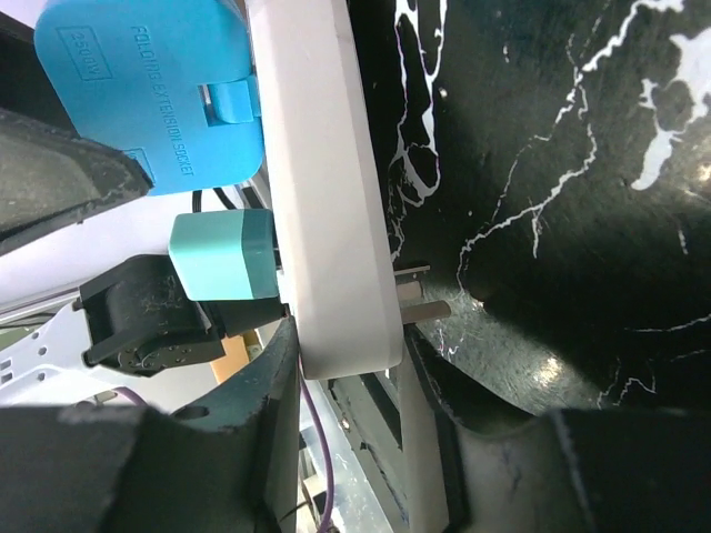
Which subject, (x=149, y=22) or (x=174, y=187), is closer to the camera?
(x=149, y=22)

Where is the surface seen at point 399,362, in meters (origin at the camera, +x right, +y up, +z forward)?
(0.009, -0.021, 0.102)

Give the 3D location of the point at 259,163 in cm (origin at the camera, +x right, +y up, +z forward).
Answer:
(-3.6, 3.8, 15.4)

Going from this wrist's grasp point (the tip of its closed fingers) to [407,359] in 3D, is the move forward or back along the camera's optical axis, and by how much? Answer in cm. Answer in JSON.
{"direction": "back", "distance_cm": 4.4}

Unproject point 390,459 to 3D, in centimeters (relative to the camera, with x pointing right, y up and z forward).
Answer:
(0.6, -3.9, 9.0)

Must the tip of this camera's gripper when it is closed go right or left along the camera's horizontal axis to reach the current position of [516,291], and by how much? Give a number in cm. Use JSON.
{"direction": "right", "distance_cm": 4.4}

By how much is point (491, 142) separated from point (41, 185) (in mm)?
121

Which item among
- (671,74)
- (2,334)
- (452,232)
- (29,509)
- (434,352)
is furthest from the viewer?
(2,334)

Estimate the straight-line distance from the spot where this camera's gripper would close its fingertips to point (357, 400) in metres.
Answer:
0.178

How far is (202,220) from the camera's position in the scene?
192 mm

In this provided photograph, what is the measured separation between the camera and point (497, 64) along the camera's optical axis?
9.8 cm

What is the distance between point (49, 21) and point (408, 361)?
0.408 ft

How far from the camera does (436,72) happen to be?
0.118 metres

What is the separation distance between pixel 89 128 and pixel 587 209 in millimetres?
141

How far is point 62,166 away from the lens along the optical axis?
117 mm

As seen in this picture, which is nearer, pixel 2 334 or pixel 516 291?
pixel 516 291

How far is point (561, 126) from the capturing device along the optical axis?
0.088 m

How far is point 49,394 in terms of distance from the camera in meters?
0.318

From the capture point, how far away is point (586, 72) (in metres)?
0.079

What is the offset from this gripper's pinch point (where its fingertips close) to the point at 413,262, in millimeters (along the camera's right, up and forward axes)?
(22, 23, 17)

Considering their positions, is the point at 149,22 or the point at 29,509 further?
the point at 149,22

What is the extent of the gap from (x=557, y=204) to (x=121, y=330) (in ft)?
1.005

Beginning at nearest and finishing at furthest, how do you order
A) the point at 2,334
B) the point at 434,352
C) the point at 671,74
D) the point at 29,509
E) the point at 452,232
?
the point at 29,509
the point at 671,74
the point at 434,352
the point at 452,232
the point at 2,334

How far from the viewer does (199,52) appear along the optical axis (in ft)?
0.402

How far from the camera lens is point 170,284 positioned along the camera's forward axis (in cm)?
32.4

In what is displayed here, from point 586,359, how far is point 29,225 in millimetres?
154

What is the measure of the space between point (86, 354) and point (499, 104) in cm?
32.3
